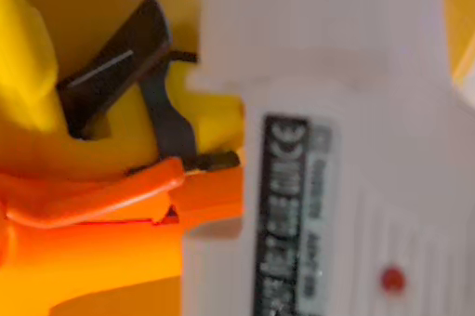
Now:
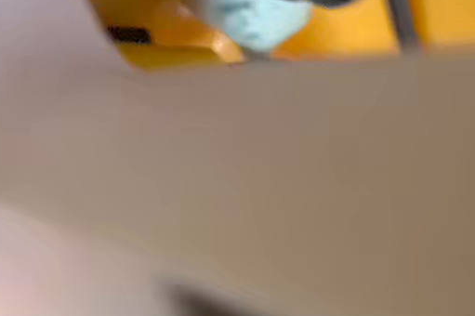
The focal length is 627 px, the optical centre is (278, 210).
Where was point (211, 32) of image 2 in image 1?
hidden
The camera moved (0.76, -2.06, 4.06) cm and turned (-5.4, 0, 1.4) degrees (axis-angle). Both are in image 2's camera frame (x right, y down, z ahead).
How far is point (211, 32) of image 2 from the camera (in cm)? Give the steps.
Match in image 1: hidden, so can't triangulate
Estimated depth ~ 14.5 cm
